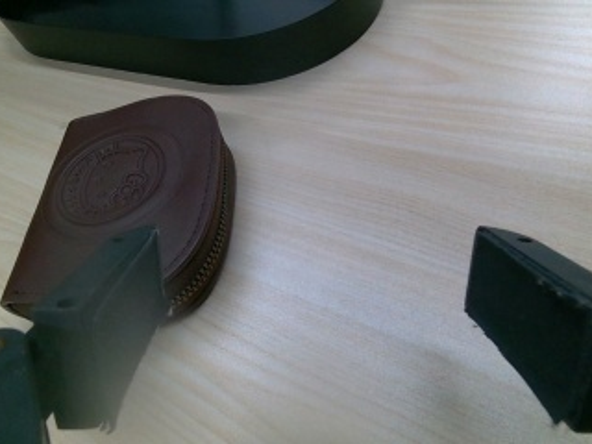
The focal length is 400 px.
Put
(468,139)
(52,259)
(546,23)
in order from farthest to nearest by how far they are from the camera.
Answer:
(546,23) → (468,139) → (52,259)

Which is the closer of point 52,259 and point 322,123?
point 52,259

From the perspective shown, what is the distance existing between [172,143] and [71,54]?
15.3cm

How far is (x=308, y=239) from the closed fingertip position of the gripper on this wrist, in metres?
0.055

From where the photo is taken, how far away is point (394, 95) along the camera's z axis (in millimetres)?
200

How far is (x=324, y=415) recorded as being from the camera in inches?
5.17

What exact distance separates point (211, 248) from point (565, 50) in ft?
0.624

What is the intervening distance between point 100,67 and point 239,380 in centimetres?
22.5

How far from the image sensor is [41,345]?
0.205 ft

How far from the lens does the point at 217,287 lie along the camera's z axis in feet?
0.531

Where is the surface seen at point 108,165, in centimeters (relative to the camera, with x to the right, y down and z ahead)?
(-8.2, -2.5, 17.1)

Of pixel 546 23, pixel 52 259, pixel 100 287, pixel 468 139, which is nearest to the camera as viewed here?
pixel 100 287

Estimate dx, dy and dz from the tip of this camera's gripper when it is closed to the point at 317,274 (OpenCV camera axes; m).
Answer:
(0.004, 0.014, 0.046)

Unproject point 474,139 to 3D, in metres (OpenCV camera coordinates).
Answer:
(0.078, -0.036, 0.179)

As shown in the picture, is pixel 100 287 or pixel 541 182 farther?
pixel 541 182

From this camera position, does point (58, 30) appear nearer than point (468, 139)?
No

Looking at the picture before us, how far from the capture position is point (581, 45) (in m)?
0.196

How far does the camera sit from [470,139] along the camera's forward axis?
0.179 meters

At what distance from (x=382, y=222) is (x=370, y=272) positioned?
0.022 m

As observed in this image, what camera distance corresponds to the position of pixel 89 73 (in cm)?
25.9

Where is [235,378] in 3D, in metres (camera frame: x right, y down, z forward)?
(-0.022, 0.056, 0.142)

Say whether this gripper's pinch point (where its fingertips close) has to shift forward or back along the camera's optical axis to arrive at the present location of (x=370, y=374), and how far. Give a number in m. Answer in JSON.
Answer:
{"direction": "forward", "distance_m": 0.023}

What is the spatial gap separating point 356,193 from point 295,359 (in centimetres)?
7.4

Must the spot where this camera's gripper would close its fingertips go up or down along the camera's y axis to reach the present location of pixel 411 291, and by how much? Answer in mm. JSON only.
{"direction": "down", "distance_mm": 19}

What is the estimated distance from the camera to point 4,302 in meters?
0.147

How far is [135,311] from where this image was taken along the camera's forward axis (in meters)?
0.080

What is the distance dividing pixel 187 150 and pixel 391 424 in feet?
0.416
